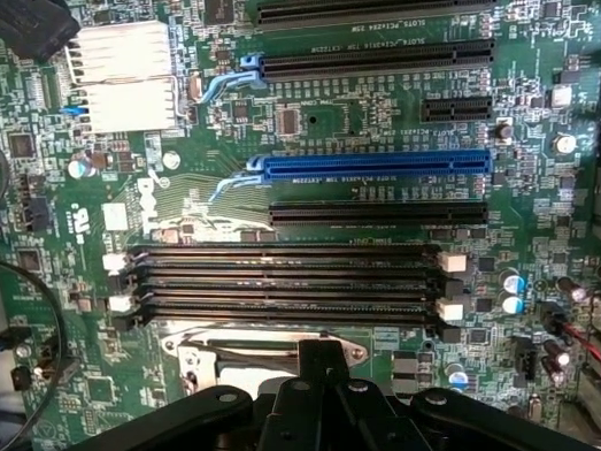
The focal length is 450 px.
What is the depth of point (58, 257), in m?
0.231
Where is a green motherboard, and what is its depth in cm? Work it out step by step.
Position in the image: (115, 189)
Edge pixels: (6, 204), (591, 204)
Apparent span = 591 - 6 = 585 px
True span: about 26.9 cm
Distance = focal length * true span / apparent span = 450 * 26.9 / 585 = 20.7 cm
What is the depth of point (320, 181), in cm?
19.7
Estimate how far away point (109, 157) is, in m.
0.212
